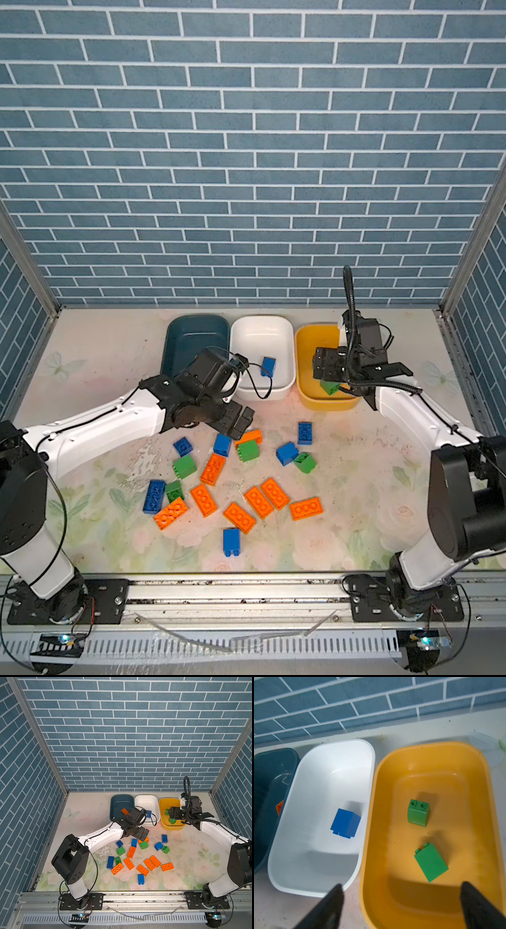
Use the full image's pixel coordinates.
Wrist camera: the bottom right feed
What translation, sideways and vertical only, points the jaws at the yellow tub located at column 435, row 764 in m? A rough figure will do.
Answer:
Right: 0.07m, then up: 0.04m.
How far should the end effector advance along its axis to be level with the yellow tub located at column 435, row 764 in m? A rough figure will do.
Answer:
About 0.20m.
